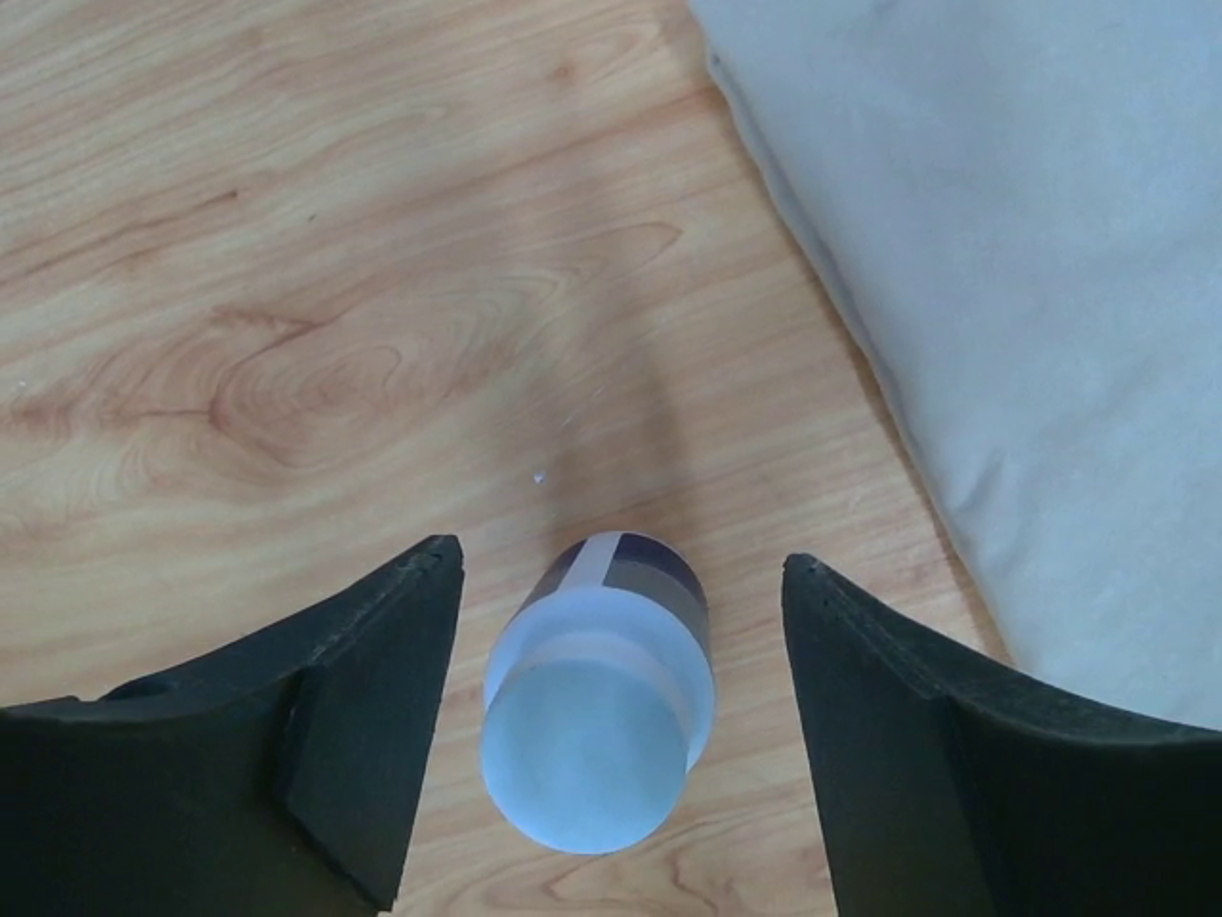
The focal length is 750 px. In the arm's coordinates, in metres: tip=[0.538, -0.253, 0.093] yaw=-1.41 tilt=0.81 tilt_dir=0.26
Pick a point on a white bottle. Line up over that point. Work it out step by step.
White bottle: pixel (600, 698)
Where the gripper would land: (645, 513)
Offset right in the image ≈ -0.001 m
Offset up in the image ≈ -0.022 m
Image right, in the arm's axes = (cos(yaw), sin(yaw)) = (cos(-1.41), sin(-1.41)) = (0.160, -0.987)
Image up, in the arm's axes = (-sin(yaw), cos(yaw)) = (0.987, 0.160)
Move = offset right · image right + offset up · image up = -0.001 · (0.160, -0.987) + (-0.022) · (0.987, 0.160) = (-0.022, -0.003) m
Goal = tip + move = (0.538, -0.253) + (-0.022, -0.003) = (0.516, -0.256) m
Distance to move = √((-0.022)² + (-0.003)²) = 0.022 m
Lined up before moving (within 0.02 m)? 0.022 ≥ 0.02, so no
